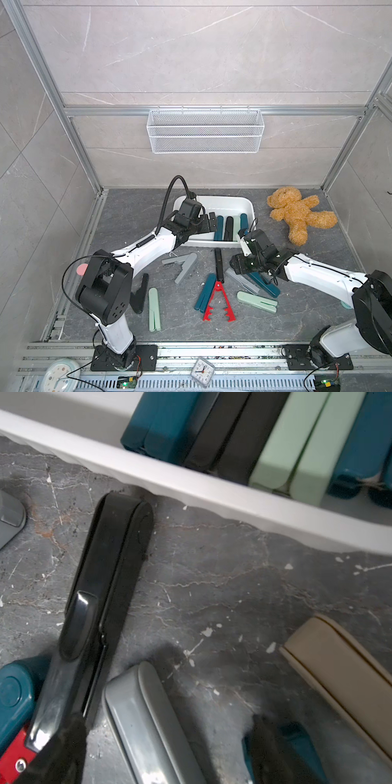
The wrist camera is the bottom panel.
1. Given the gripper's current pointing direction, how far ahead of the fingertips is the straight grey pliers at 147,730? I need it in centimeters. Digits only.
2.3
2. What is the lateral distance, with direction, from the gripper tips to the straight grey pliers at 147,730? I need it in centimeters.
left by 1.3
